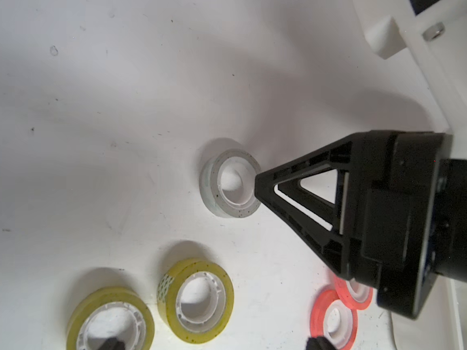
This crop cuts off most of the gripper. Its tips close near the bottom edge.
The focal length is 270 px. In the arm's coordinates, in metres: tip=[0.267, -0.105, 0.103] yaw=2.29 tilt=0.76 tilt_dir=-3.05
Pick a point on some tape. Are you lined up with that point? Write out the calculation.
Tape: at (113, 314)
Where the gripper would land if it went straight down: (147, 294)
Error right in the picture ≈ -0.021 m
Error up in the picture ≈ -0.008 m
Picture right, in the arm's axes = (cos(yaw), sin(yaw)) = (cos(2.29), sin(2.29)) = (-0.659, 0.752)
Picture up, in the arm's axes = (-sin(yaw), cos(yaw)) = (-0.752, -0.659)
Move = error right · picture right + error up · picture up = -0.021 · (-0.659, 0.752) + (-0.008) · (-0.752, -0.659) = (0.020, -0.011) m
Target = tip + move = (0.267, -0.105) + (0.020, -0.011) = (0.287, -0.116) m
Distance to move = √(0.020² + (-0.011)²) = 0.023 m
Lined up (within 0.02 m)? 0.023 ≥ 0.02, so no
